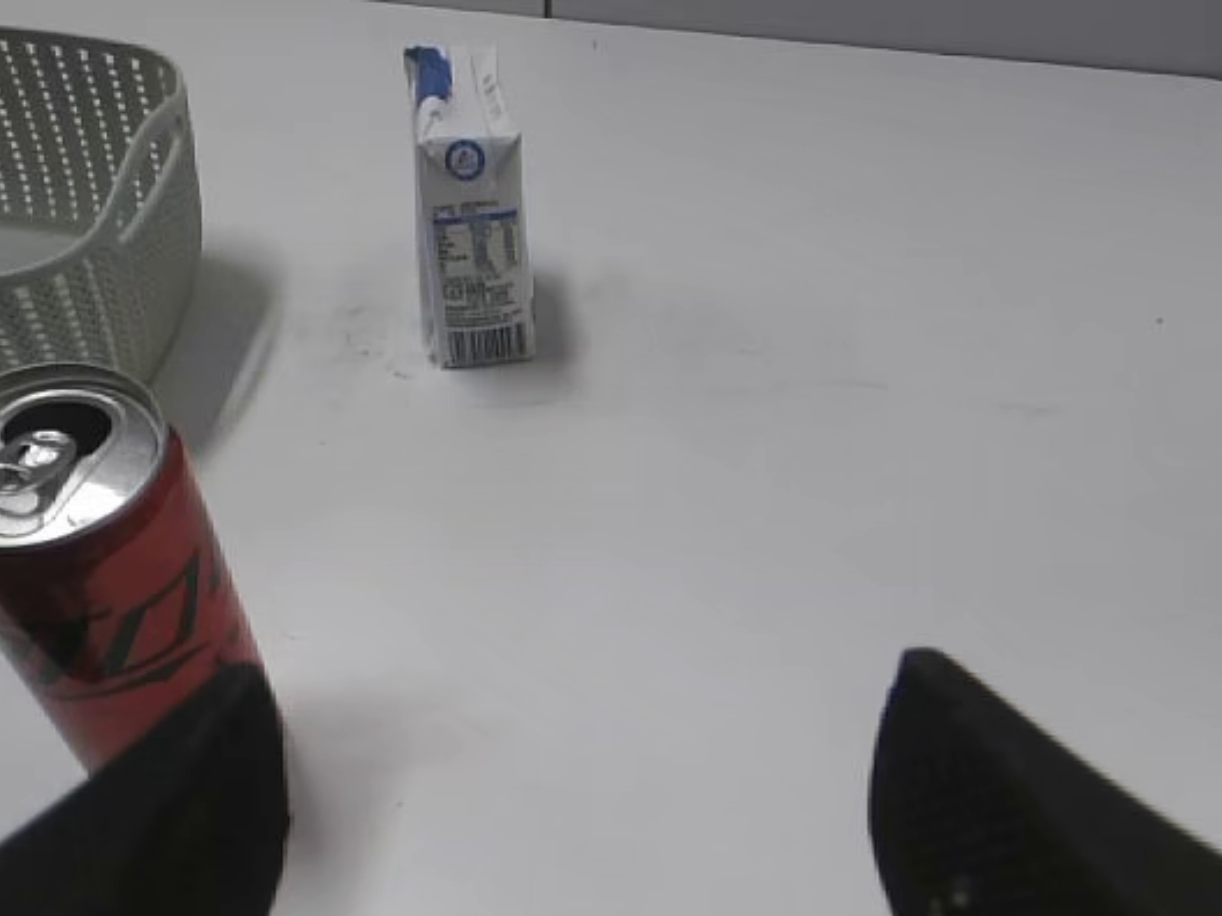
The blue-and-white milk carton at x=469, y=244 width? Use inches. Approx. 1.6in
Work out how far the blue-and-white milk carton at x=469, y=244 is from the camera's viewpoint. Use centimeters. Approx. 43.7cm
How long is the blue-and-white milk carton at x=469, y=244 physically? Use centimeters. Approx. 12.4cm
